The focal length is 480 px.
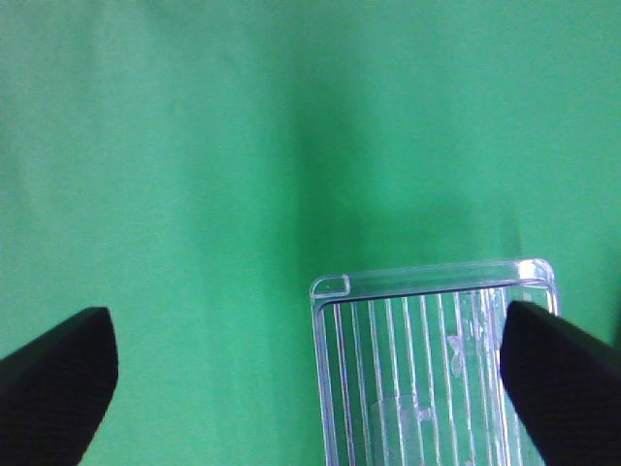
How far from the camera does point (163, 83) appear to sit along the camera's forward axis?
29.8cm

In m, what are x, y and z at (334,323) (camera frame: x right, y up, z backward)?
(0.016, -0.071, -0.302)

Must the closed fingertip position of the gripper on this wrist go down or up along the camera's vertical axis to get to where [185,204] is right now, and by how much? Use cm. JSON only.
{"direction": "up", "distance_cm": 3.6}

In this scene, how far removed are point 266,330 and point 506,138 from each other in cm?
19.7

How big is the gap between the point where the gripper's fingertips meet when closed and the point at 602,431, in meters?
0.06

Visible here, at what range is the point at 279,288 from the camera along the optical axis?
302 millimetres

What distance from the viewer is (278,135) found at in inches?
11.91

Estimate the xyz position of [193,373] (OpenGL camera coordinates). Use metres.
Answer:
(-0.071, -0.100, -0.297)

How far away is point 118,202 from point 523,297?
0.25 meters

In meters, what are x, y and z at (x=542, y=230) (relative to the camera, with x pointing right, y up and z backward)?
(0.152, -0.012, -0.313)

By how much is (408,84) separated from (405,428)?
0.716 ft

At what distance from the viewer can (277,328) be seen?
0.30m

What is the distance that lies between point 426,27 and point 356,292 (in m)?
0.18

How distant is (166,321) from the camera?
0.973 ft

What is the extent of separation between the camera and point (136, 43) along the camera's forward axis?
11.70 inches

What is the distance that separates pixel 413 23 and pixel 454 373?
0.23 meters

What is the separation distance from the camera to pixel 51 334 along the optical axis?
3.95 inches

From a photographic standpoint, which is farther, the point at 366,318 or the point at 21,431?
the point at 366,318

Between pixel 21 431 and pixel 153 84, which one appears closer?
pixel 21 431

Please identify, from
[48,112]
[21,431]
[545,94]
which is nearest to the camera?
[21,431]

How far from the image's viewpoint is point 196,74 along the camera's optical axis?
0.30m

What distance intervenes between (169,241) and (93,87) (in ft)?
0.34

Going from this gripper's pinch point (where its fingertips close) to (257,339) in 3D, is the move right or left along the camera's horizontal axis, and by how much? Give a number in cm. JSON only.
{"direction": "left", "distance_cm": 3.2}

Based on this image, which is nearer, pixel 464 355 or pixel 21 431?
pixel 21 431

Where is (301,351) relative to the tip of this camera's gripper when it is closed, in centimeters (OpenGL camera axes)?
(-0.5, -5.6, -18.1)

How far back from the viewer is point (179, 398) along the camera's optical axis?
0.30 m

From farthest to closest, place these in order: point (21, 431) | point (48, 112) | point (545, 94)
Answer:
1. point (545, 94)
2. point (48, 112)
3. point (21, 431)
